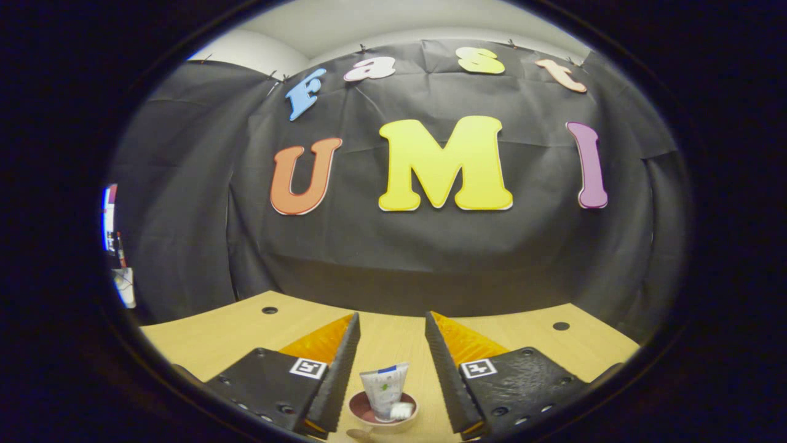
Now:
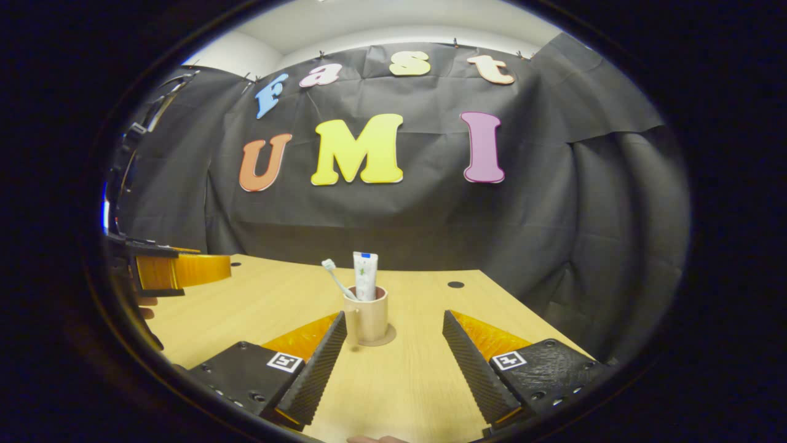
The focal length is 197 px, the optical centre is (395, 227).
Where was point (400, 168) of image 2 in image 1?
[508, 190]
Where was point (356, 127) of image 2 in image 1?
[440, 131]
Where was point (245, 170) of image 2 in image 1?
[278, 186]
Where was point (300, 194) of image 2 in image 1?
[362, 221]
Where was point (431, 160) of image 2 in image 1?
[542, 180]
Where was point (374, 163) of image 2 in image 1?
[473, 182]
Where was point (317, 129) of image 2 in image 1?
[382, 131]
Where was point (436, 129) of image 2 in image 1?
[540, 140]
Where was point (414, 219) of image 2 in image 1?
[525, 258]
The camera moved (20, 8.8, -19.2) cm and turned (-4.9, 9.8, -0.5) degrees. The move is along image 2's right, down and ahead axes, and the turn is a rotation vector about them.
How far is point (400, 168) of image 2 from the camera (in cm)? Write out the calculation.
Same point in image 1: (508, 190)
Lens distortion: too large to triangulate
Depth by eye ≈ 67.3 cm
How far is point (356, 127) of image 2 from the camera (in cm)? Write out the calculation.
Same point in image 1: (440, 131)
Lens distortion: too large to triangulate
Depth by eye ≈ 68.3 cm
